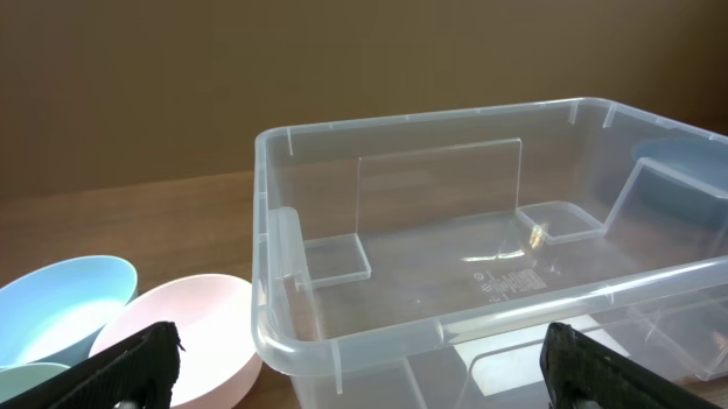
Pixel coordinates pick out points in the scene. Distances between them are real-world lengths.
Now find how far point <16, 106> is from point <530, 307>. approximately 646 millimetres
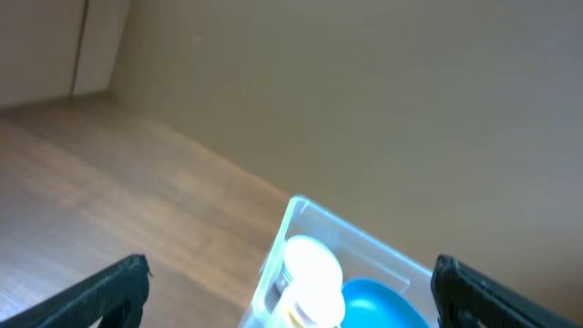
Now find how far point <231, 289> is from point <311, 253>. approximately 151 millimetres
